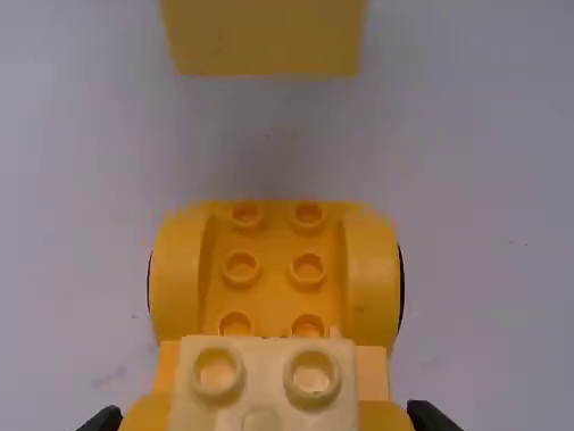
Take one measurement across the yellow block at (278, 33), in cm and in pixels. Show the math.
Real size: about 3.8 cm
Edges: (167, 33), (362, 33)
Size in pixels = 362 - 167 = 195 px
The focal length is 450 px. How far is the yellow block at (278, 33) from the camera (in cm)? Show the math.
Distance from the camera = focal length * real size / size in pixels = 450 * 3.8 / 195 = 8.8 cm
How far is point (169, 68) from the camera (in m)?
0.187
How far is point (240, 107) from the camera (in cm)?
17.2
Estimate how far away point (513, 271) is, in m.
0.130
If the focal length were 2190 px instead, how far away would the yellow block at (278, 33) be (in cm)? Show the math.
Distance from the camera = focal length * real size / size in pixels = 2190 * 3.8 / 195 = 42.7 cm
